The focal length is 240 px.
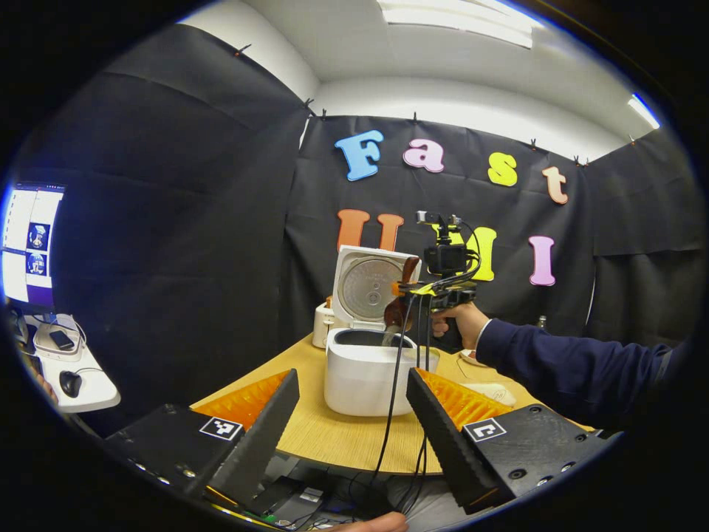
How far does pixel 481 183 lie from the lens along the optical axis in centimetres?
102.5

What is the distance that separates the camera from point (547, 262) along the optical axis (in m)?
0.88

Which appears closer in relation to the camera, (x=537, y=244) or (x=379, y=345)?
(x=379, y=345)

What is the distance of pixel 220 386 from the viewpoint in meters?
0.76

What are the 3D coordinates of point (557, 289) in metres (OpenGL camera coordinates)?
(1.032, -0.130, -0.865)

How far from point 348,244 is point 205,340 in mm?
790

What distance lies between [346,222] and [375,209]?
0.16 m

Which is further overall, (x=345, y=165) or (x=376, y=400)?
(x=345, y=165)

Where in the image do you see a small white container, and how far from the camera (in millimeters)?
(323,321), 757 millimeters

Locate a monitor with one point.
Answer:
(31, 244)

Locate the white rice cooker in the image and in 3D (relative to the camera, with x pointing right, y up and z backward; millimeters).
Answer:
(363, 374), at (14, -209, -362)

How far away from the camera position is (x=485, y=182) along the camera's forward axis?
40.11 inches

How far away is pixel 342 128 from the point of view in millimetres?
1167

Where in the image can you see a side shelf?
[97, 390]

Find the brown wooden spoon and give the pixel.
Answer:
[397, 307]

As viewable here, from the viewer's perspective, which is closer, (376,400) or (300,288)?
(376,400)

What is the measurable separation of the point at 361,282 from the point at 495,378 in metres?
0.56

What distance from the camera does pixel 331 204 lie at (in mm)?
1129

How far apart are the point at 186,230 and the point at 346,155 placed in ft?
2.96

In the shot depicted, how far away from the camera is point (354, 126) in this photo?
1.16 meters

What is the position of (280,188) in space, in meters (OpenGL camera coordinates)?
(-0.355, 0.417, -1.030)

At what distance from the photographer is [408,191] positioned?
109.8 cm
